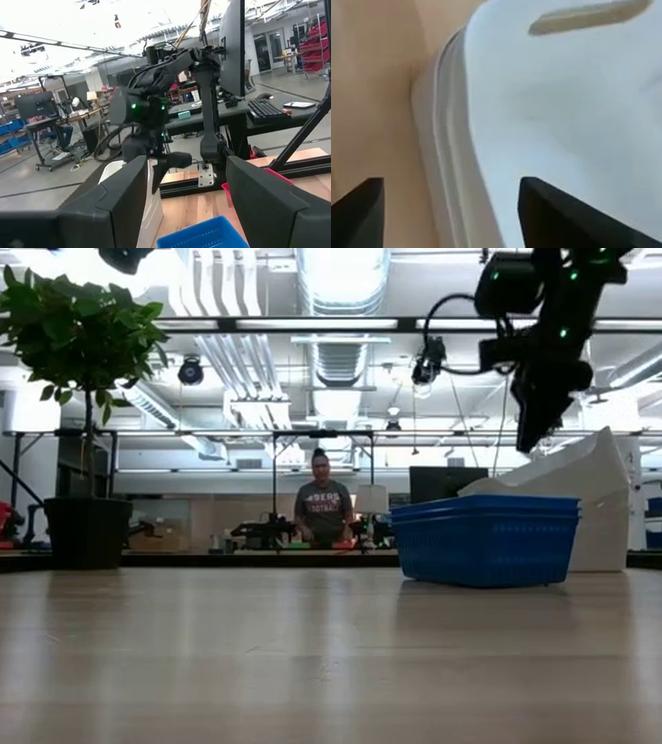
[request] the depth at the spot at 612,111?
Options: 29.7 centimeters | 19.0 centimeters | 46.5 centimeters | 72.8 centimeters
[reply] 29.7 centimeters
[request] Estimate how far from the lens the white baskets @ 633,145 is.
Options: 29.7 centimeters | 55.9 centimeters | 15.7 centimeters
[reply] 29.7 centimeters
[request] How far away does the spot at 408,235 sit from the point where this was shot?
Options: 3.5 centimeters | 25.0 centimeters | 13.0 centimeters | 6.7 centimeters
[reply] 25.0 centimeters
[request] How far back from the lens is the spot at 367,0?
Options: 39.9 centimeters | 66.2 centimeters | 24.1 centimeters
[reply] 24.1 centimeters
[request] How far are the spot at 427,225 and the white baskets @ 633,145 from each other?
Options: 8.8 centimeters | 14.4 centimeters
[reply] 14.4 centimeters
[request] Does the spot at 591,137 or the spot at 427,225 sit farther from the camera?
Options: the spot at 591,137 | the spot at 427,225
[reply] the spot at 591,137
